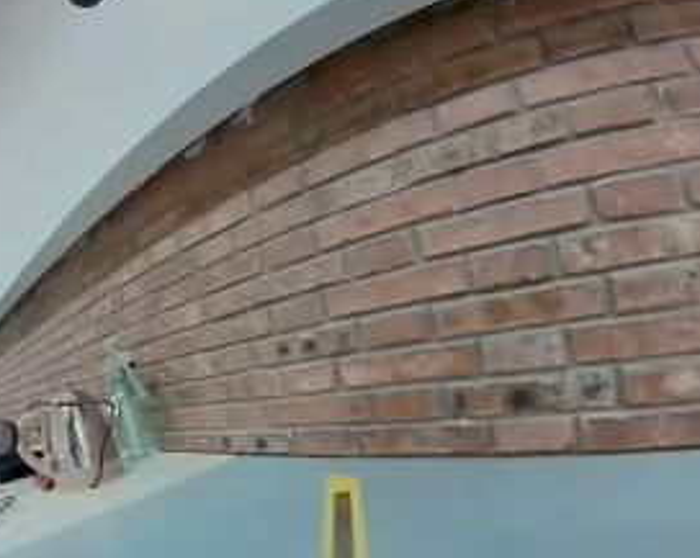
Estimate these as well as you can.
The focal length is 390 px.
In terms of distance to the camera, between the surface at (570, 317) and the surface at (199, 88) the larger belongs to the surface at (199, 88).
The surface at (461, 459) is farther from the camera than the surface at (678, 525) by 27.9 centimeters.
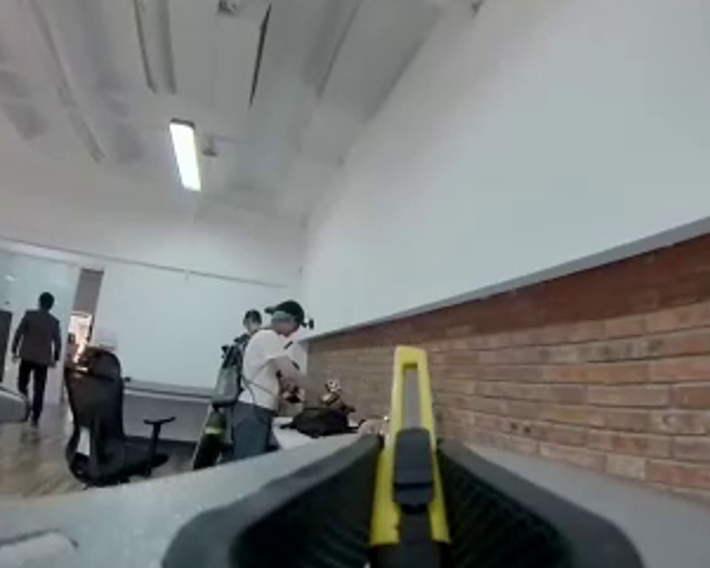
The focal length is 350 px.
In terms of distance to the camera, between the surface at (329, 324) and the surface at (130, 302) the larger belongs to the surface at (130, 302).
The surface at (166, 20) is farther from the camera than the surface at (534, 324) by 54.2 centimeters.
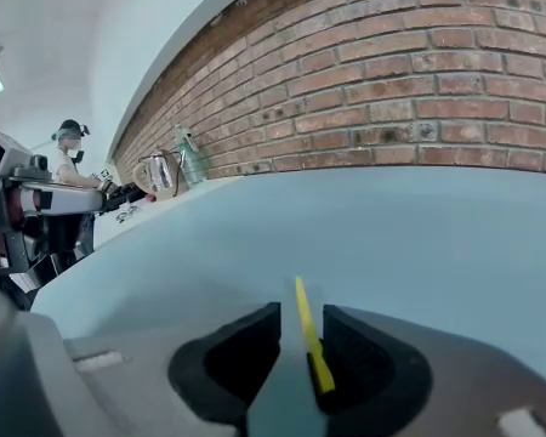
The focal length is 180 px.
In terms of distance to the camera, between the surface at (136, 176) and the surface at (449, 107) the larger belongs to the surface at (136, 176).
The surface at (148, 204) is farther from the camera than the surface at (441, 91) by 49.2 centimeters.
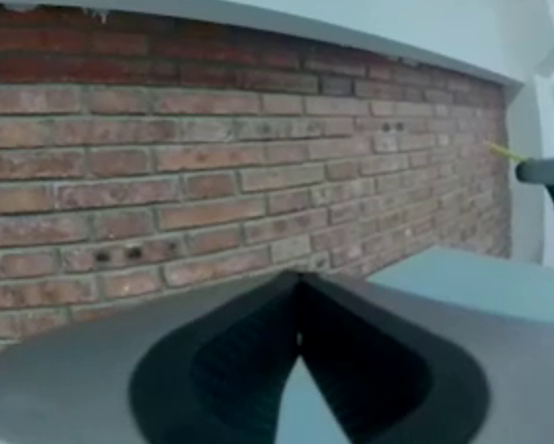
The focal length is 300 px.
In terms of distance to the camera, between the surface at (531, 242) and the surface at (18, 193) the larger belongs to the surface at (531, 242).
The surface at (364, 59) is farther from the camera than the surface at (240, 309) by 65.5 centimeters.
